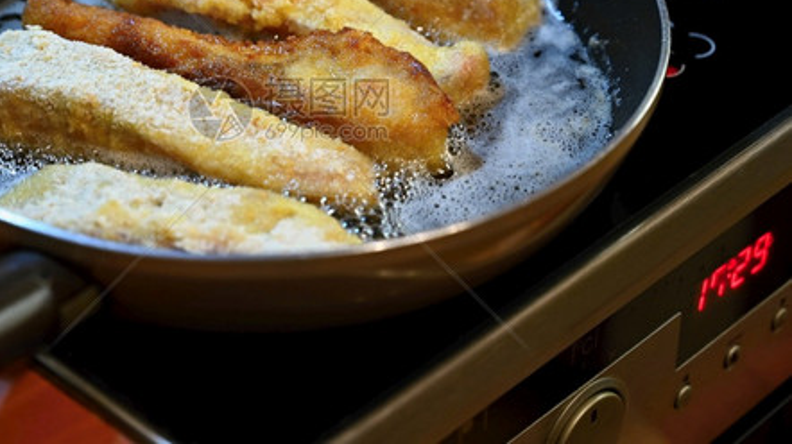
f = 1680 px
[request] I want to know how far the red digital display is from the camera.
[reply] Looks like 23.1 in.
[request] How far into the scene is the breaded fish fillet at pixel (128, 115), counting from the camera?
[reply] Roughly 22.3 in.
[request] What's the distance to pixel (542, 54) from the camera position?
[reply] The camera is 24.4 in from pixel (542, 54).
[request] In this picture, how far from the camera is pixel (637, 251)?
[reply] Approximately 21.1 in.
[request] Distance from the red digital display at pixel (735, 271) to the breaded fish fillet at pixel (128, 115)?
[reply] Looks like 8.6 in.
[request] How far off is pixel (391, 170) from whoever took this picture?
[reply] The camera is 22.3 in from pixel (391, 170).
